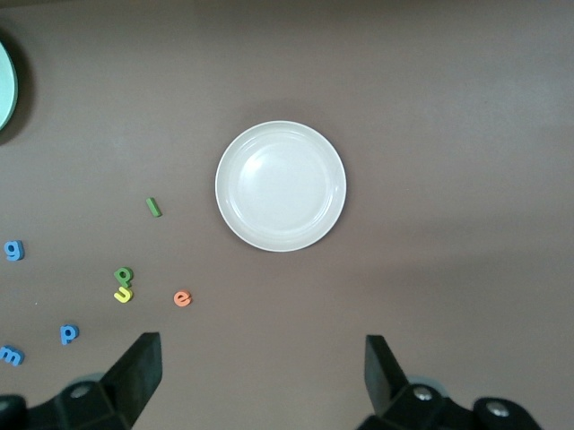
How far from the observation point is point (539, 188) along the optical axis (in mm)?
540

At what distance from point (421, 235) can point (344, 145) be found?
0.188m

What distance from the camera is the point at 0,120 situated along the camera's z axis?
0.535 metres

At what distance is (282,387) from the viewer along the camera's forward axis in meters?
0.595

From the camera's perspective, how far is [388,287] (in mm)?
567

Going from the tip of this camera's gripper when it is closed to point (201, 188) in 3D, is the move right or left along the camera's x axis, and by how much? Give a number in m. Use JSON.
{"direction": "left", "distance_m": 0.130}

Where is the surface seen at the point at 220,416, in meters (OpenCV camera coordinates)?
(-0.122, 0.352, 0.606)

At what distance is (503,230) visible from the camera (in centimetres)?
55.0

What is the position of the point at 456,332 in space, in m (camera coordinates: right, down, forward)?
(0.277, 0.194, 0.573)

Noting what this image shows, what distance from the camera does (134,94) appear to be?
0.539 meters

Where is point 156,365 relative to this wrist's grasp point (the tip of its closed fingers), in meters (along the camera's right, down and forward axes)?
(-0.045, 0.003, -0.019)

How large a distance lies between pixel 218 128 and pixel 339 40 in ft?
0.746

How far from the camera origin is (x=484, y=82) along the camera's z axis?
1.715 ft

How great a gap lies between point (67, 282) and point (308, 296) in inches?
16.06

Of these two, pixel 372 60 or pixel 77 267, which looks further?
pixel 77 267

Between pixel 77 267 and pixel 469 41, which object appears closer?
pixel 469 41

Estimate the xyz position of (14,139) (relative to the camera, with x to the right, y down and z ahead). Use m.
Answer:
(-0.443, -0.125, 0.554)

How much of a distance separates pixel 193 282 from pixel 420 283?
0.373m

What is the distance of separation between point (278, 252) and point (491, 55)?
0.442 m

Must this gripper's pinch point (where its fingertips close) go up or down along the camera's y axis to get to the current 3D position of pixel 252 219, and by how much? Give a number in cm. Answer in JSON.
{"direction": "up", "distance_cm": 5.6}

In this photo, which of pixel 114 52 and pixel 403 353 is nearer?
pixel 114 52

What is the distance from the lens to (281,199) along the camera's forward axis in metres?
0.549

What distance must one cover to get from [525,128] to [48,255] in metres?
0.794

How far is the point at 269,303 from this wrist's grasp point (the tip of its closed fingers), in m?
0.422

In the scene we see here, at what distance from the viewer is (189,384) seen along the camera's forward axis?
60.0cm
